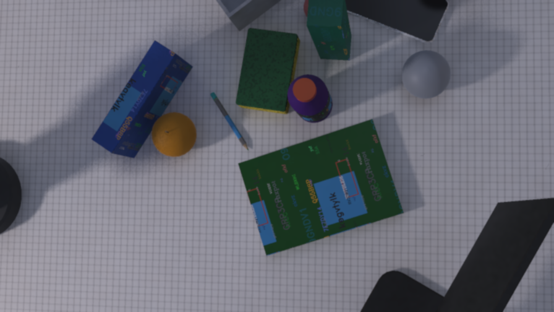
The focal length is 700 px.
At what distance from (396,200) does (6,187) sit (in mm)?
586

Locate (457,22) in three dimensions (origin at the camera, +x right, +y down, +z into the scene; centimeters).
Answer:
(26.2, -19.3, 101.3)

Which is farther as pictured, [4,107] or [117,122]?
[4,107]

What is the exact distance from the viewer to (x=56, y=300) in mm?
1072

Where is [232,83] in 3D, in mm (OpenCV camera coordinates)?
(-68, -110, 1057)

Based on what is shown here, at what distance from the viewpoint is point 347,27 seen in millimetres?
932

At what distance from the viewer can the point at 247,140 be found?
1046mm

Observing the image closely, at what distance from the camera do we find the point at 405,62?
1.019 metres

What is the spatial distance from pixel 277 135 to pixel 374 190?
0.166m

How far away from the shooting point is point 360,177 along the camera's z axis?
0.999m

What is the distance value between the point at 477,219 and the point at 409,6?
32.2 centimetres

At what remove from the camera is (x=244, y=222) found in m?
1.037

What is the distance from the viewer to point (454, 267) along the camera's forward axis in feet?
3.235

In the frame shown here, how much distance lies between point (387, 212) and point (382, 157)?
7.9 centimetres

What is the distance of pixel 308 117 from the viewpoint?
3.191 ft

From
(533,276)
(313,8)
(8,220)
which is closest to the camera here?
(313,8)

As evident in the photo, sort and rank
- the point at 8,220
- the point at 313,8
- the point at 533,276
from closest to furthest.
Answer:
the point at 313,8, the point at 533,276, the point at 8,220

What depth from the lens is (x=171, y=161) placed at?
1.061 meters

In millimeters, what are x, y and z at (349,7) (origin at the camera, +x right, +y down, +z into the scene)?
(107, -220, 1030)

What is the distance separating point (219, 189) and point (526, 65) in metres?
0.479

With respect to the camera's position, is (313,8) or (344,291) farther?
(344,291)

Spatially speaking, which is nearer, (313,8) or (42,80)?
(313,8)

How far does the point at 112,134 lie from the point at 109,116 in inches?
1.07
